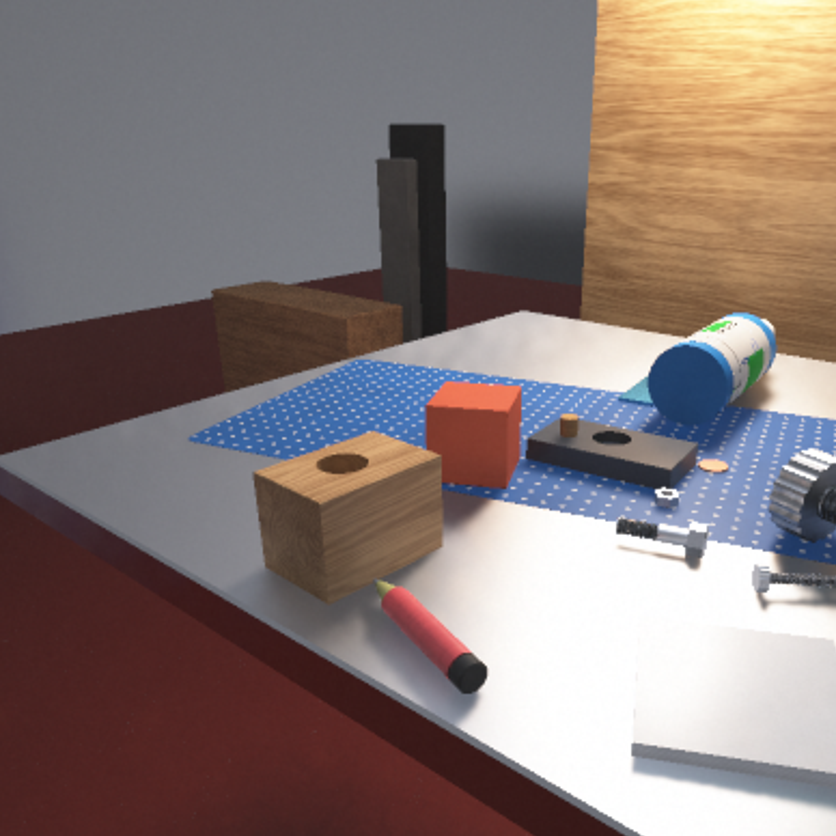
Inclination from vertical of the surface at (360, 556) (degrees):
0 degrees
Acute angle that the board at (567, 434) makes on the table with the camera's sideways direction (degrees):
36 degrees
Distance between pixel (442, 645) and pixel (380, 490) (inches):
3.6 in
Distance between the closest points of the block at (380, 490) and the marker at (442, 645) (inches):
0.3 in
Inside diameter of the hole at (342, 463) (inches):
1.0 in
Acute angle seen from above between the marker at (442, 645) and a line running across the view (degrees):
61 degrees
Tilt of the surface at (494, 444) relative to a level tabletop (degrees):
90 degrees
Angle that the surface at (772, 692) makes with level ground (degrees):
0 degrees
